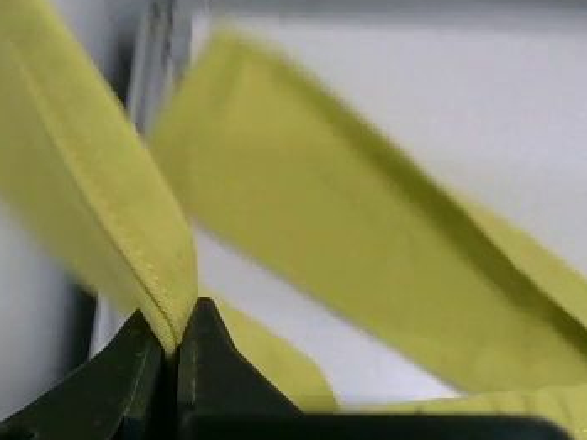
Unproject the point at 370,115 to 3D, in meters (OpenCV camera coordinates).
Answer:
(0.072, -0.101, 0.652)

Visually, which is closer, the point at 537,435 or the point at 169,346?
the point at 537,435

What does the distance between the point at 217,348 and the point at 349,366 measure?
0.470m

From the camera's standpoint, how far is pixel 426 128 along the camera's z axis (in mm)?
648

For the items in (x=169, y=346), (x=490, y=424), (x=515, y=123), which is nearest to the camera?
(x=490, y=424)

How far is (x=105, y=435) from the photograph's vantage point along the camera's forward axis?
0.071 metres

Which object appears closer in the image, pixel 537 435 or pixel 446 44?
pixel 537 435

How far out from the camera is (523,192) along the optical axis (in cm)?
62.9

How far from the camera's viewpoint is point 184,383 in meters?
0.089

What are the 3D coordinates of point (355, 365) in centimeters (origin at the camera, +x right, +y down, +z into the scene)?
(5.1, 12.3, 56.4)

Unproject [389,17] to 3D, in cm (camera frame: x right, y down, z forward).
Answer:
(9.5, -20.5, 69.0)

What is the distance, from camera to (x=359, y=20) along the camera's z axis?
2.258ft

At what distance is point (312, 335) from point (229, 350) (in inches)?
18.51

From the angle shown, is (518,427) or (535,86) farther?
(535,86)

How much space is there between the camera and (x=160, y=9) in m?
0.706

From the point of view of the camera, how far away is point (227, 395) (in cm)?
8.8

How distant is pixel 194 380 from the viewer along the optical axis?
0.305 feet

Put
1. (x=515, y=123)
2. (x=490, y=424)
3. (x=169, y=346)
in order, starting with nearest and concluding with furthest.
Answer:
(x=490, y=424), (x=169, y=346), (x=515, y=123)

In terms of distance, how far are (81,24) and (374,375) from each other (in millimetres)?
434

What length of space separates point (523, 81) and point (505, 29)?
0.199ft

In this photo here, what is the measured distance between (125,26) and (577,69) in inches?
18.61

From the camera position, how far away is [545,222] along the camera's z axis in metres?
0.619

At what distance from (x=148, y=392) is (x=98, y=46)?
663 mm
